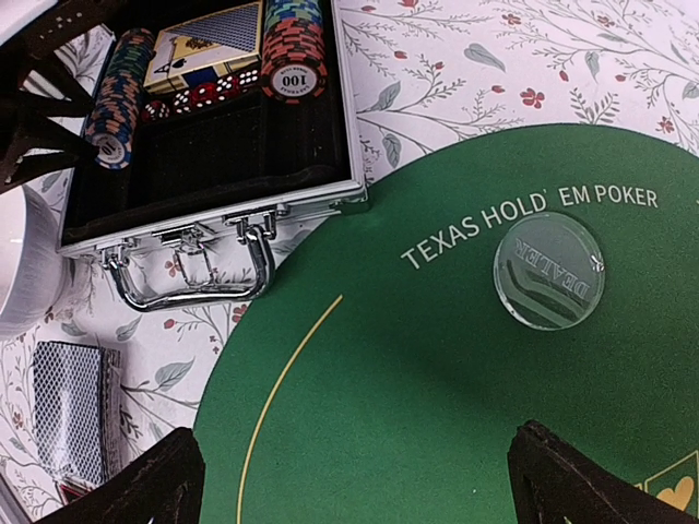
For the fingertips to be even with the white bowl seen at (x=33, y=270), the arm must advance 9.0 cm.
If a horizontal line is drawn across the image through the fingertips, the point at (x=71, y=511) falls below it.
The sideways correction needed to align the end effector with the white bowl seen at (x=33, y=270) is 19.5 cm left.
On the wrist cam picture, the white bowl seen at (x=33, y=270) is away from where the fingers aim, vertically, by 0.9 cm up.
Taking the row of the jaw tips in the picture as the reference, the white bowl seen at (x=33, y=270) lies above it.
